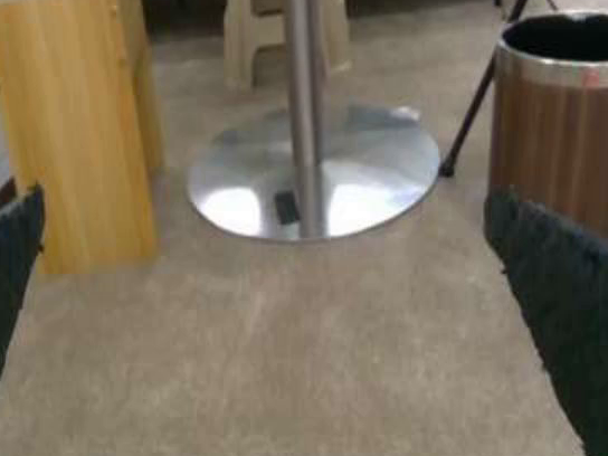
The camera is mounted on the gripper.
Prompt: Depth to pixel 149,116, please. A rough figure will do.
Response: 1.3 m

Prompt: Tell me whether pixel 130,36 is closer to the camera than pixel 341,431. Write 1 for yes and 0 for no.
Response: 0

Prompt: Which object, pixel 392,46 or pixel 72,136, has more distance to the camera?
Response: Pixel 392,46

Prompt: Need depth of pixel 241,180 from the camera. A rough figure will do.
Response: 1.2 m

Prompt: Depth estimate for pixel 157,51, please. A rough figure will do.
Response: 2.1 m

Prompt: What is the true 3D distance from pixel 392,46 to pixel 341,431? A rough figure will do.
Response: 1.4 m

